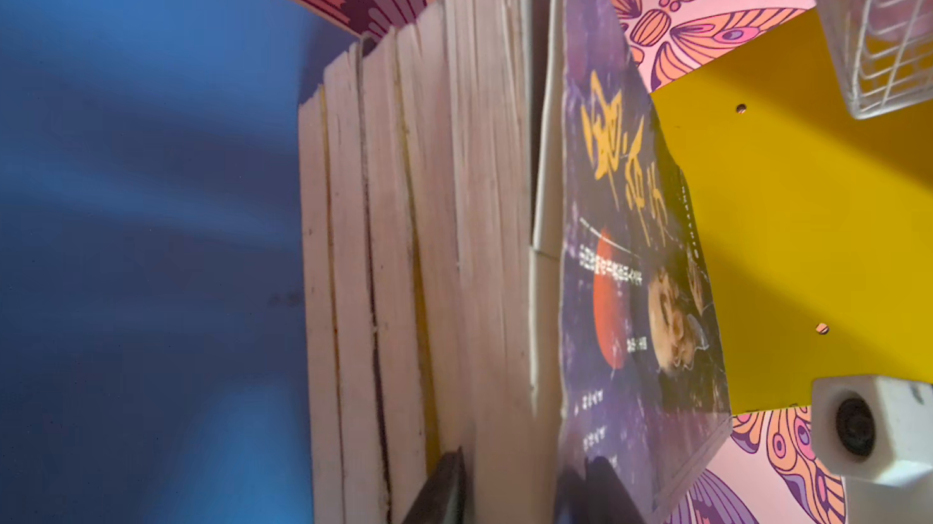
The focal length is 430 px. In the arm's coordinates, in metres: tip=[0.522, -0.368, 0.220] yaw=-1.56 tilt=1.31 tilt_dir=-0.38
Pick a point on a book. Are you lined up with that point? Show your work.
Book: pixel (532, 350)
Spot straight below the gripper: (345, 508)
Error right in the picture ≈ -0.024 m, after correcting for the viewing angle (in raw pixels, the point is right of the landing spot)
Error up in the picture ≈ 0.016 m
Picture right, in the arm's axes = (cos(yaw), sin(yaw)) = (cos(-1.56), sin(-1.56)) = (0.011, -1.000)
Picture up, in the arm's axes = (-sin(yaw), cos(yaw)) = (1.000, 0.011)
Move = error right × picture right + error up × picture up = -0.024 × (0.011, -1.000) + 0.016 × (1.000, 0.011) = (0.016, 0.024) m
Goal = tip + move = (0.522, -0.368) + (0.016, 0.024) = (0.538, -0.344) m
Length of the move = √(0.016² + 0.024²) = 0.029 m
Lined up (within 0.02 m)? 0.029 ≥ 0.02, so no
